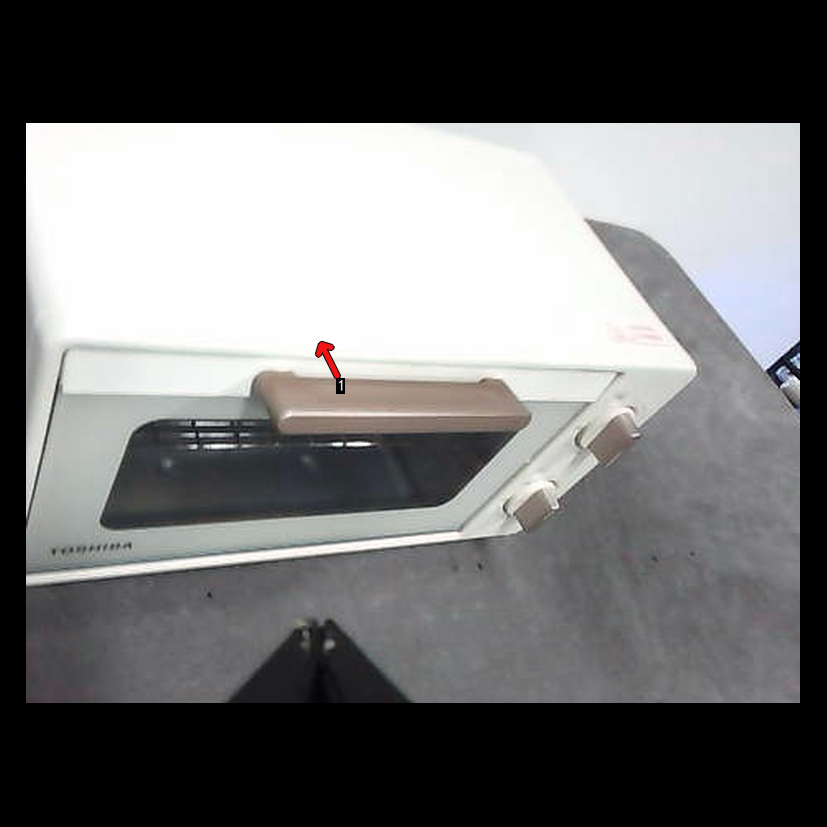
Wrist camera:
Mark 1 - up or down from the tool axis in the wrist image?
Up
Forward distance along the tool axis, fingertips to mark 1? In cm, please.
20 centimeters
